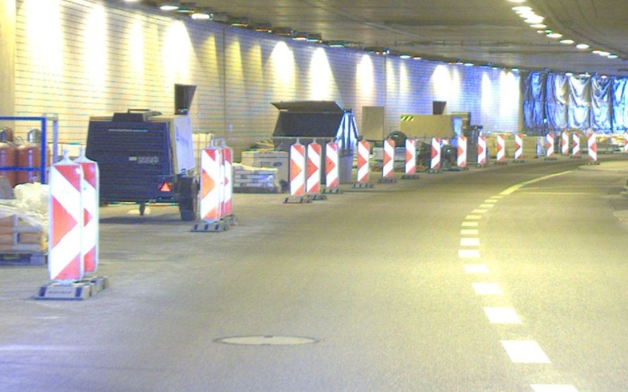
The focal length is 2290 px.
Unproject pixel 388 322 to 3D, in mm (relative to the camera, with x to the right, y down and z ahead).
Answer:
(578, 978, 17796)

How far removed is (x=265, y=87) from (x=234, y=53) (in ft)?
15.7

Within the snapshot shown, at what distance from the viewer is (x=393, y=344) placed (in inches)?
629

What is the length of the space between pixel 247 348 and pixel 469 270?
28.5 ft

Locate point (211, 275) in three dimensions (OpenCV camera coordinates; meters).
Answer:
(-1.03, 0.79, 23.10)

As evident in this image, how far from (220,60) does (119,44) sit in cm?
1195

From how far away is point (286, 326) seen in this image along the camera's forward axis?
685 inches

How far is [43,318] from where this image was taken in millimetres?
17939

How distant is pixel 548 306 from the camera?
64.1 feet

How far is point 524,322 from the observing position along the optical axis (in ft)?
58.7

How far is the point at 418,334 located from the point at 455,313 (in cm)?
202

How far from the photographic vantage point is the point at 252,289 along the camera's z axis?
21.1m

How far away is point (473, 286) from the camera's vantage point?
855 inches

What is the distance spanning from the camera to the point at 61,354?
1523 centimetres

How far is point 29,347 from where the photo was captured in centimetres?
1531

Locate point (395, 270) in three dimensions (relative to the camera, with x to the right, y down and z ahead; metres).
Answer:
(0.85, 0.78, 24.16)

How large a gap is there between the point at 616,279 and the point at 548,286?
1436 millimetres
